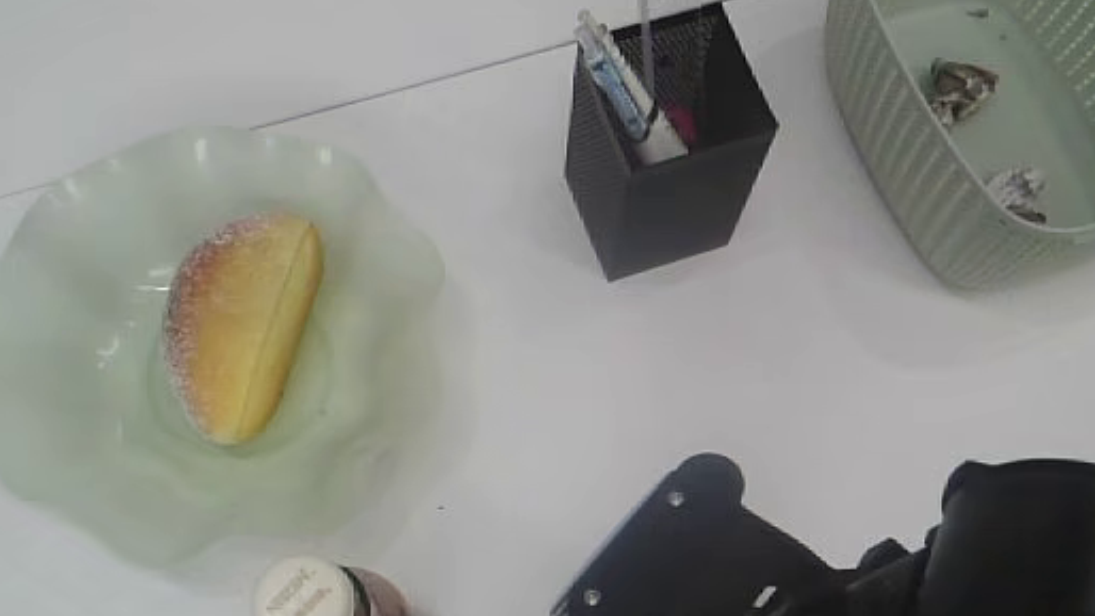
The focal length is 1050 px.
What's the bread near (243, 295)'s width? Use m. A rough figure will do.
Around 0.06m, I'd say.
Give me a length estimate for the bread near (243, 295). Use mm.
Somewhere around 108mm.
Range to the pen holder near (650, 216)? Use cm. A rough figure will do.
I'd say 50cm.
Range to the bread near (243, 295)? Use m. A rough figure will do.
Around 0.49m.
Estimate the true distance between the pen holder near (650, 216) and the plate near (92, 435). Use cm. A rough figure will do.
Straight line: 29cm.
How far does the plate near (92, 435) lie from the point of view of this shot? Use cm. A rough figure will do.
About 50cm from the camera.
